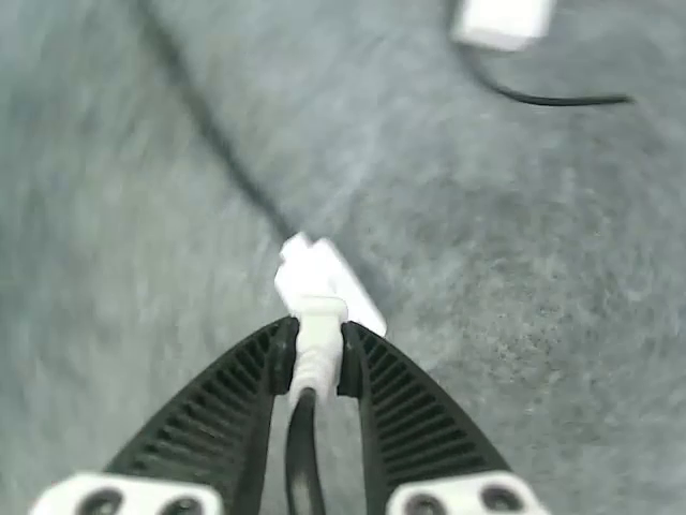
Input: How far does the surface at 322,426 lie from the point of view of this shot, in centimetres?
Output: 23.7 centimetres
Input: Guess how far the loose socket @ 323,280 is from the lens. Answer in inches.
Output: 8.2 inches
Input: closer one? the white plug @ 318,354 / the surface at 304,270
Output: the white plug @ 318,354
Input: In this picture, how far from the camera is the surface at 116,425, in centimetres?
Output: 23.1 centimetres
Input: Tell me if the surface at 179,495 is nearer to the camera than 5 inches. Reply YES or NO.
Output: YES
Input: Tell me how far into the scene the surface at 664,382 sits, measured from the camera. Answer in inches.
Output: 9.6 inches
